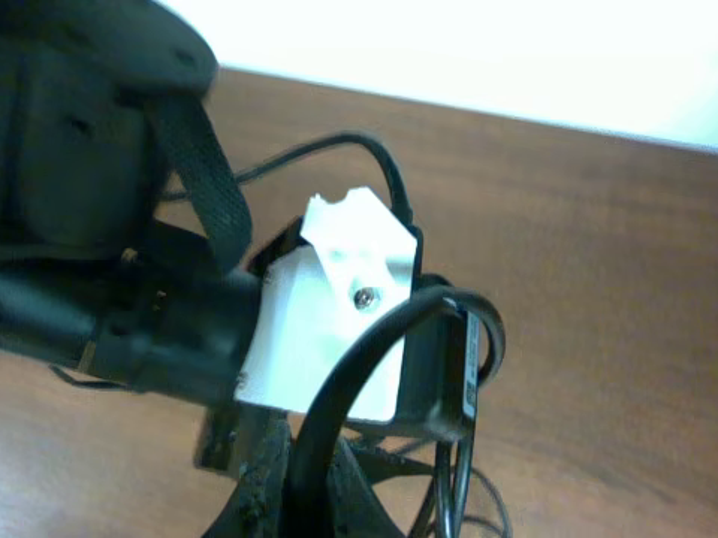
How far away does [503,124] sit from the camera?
25.80 inches

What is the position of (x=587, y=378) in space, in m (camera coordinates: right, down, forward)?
(0.232, 0.113, 0.524)

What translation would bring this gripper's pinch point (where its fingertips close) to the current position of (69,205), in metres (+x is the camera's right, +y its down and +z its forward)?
(-0.059, -0.050, 0.016)

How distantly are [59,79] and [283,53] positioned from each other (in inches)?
23.91

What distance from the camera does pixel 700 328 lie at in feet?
1.811

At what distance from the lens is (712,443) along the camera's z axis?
1.654 feet

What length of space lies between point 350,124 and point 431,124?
10.6 centimetres

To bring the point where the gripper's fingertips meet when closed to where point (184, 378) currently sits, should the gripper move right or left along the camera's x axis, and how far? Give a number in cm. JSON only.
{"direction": "left", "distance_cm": 5.0}

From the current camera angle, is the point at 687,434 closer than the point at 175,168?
No

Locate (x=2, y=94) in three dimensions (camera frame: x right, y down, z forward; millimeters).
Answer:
(-75, -37, 93)

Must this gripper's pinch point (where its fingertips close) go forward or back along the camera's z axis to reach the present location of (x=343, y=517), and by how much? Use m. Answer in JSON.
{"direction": "back", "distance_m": 0.035}

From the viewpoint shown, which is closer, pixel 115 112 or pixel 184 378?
pixel 115 112

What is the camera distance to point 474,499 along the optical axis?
471 millimetres

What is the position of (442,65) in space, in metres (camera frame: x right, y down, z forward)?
(0.102, -0.255, 0.617)

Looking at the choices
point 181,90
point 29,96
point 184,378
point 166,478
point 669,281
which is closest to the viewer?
point 29,96

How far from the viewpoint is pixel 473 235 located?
587mm

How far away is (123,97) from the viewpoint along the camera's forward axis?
109mm

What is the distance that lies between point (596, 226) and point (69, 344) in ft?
1.927

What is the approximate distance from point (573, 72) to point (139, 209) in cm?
59.5

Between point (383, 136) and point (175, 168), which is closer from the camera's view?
point (175, 168)

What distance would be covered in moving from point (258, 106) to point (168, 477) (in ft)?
1.557

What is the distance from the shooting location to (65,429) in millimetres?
476

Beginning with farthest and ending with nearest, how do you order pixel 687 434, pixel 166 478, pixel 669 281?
pixel 669 281
pixel 687 434
pixel 166 478

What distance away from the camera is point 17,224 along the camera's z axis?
108 mm

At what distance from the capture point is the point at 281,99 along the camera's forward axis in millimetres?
663

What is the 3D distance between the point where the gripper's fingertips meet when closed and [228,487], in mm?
427

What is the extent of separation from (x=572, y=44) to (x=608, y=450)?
1.403 feet
